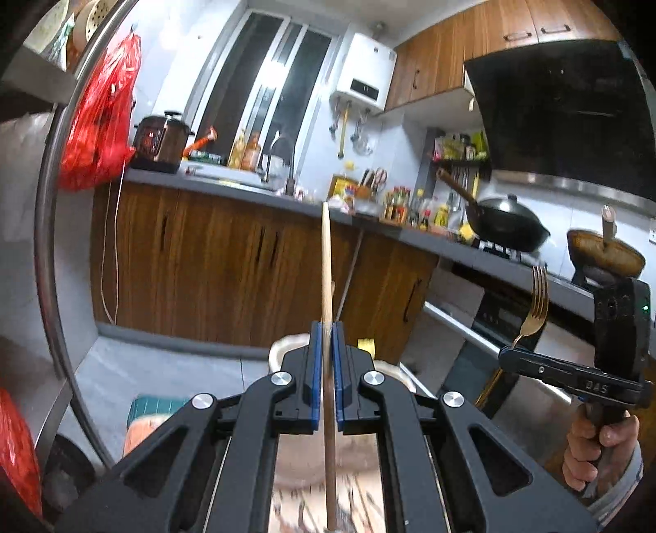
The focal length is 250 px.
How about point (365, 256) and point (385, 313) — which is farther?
point (365, 256)

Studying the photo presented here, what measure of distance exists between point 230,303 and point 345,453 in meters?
0.92

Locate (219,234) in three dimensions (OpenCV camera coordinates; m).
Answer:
(-0.415, -0.137, 0.931)

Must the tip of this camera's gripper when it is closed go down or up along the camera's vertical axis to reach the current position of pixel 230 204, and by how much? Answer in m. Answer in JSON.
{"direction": "up", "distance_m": 0.286}

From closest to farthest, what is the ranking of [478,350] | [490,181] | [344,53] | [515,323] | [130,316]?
[515,323], [478,350], [130,316], [490,181], [344,53]

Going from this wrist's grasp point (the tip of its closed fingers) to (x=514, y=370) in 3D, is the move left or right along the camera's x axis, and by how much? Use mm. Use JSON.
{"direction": "right", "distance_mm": 152}

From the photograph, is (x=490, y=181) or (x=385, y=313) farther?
(x=490, y=181)

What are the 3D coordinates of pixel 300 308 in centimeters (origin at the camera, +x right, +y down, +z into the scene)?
(-11.5, 18.3, 115.1)

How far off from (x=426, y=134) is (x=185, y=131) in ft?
4.76

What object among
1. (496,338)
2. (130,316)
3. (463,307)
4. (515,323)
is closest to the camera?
(515,323)

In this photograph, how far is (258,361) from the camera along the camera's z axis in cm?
117.8

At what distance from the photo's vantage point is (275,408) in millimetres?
70

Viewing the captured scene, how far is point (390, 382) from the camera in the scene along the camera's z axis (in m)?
0.08

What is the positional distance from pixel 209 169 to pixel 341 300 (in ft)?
3.44

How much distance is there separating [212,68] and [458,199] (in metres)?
1.79

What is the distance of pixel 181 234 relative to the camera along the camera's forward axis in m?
0.87

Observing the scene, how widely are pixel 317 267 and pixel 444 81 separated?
1148 mm

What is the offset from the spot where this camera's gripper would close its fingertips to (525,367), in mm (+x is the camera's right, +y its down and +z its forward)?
(159, 43, 10)

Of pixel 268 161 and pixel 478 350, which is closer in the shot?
pixel 478 350

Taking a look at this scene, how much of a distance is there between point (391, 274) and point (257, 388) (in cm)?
87.2

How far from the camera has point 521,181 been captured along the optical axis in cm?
87.0

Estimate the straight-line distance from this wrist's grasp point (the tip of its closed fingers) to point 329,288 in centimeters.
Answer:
2.6

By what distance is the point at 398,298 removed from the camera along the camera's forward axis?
0.84 m

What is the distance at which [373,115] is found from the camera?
1.50 m

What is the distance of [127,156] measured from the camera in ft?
2.00

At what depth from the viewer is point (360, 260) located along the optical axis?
1.12 meters

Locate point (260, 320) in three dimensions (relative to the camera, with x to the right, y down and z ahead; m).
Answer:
(-0.292, 0.232, 1.101)
